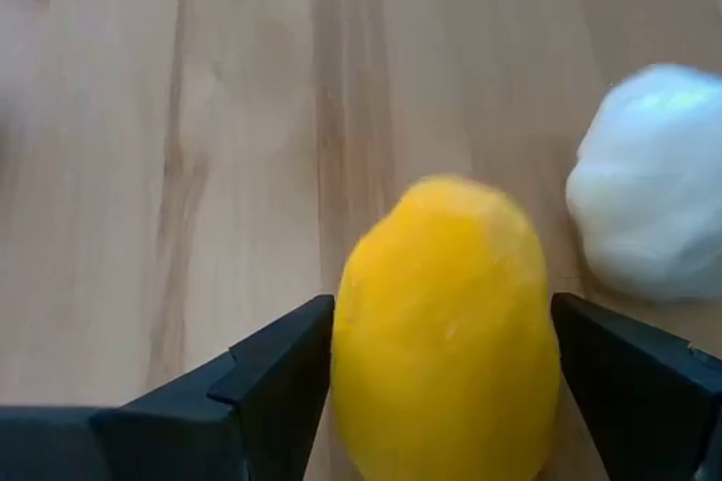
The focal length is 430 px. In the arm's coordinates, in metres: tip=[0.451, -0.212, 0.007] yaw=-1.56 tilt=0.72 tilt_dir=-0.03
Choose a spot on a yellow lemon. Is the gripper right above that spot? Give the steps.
Yellow lemon: pixel (447, 352)
Going straight down, the gripper lands at: (442, 320)
Gap right in the picture ≈ -0.002 m
Gap up in the picture ≈ -0.012 m
Picture right, in the arm's axes = (cos(yaw), sin(yaw)) = (cos(-1.56), sin(-1.56)) = (0.011, -1.000)
Picture up, in the arm's axes = (-sin(yaw), cos(yaw)) = (1.000, 0.011)
Move = gap right × picture right + gap up × picture up = -0.002 × (0.011, -1.000) + (-0.012) × (1.000, 0.011) = (-0.012, 0.002) m
Target = tip + move = (0.451, -0.212) + (-0.012, 0.002) = (0.439, -0.210) m
Distance to move = √((-0.012)² + 0.002²) = 0.012 m
Lined up (within 0.02 m)? 0.012 < 0.02, so yes
